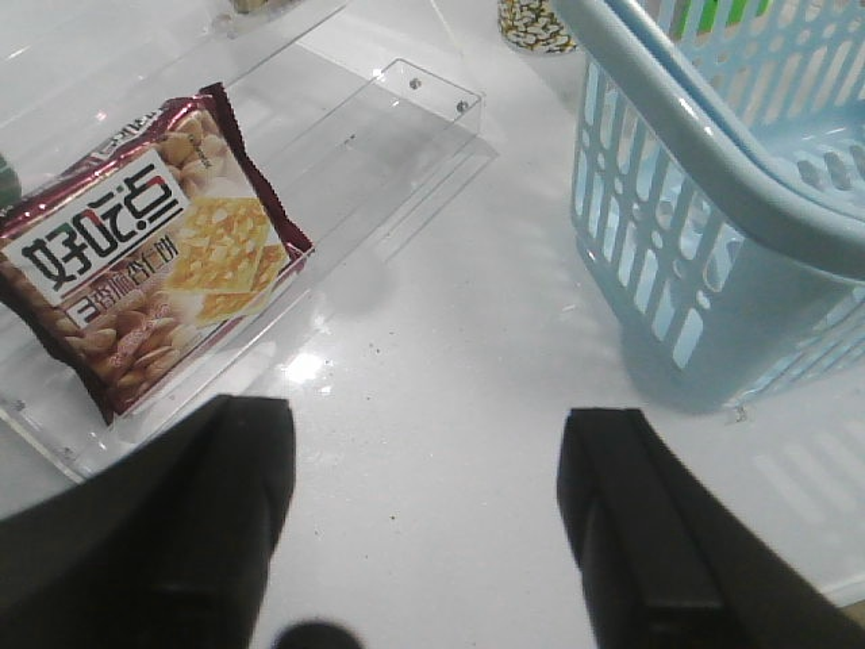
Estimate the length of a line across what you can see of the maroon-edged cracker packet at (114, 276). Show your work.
Physical span ≈ 13.7 cm
Edge pixels: (34, 331), (261, 176)
Apparent span = √((261 - 34)² + (331 - 176)²) = 275 px
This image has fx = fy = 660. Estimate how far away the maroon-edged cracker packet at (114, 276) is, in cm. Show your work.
Depth = focal length × physical span / apparent span = 660 × 13.7 / 275 = 32.9 cm
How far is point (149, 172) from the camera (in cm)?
31.7
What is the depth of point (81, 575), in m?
0.066
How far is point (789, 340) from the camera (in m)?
0.276
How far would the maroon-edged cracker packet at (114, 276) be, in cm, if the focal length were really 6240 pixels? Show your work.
Depth = focal length × physical span / apparent span = 6240 × 13.7 / 275 = 310.9 cm
